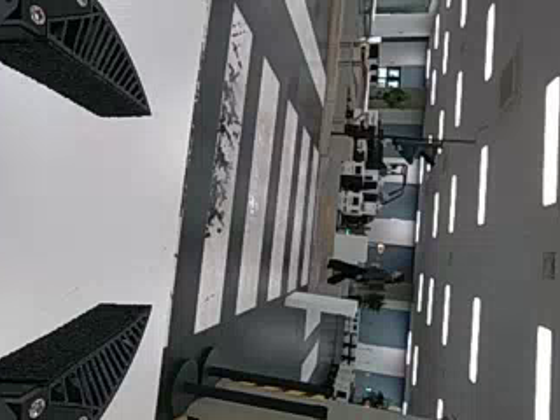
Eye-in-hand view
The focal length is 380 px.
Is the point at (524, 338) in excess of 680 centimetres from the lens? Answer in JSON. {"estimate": false}
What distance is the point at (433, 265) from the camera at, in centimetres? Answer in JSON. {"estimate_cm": 1013.5}
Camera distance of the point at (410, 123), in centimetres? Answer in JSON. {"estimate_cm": 1317.0}
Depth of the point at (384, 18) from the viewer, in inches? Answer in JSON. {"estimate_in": 518.3}
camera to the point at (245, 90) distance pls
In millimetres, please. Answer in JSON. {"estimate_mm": 2961}
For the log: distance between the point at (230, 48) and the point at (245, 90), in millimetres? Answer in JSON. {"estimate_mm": 406}
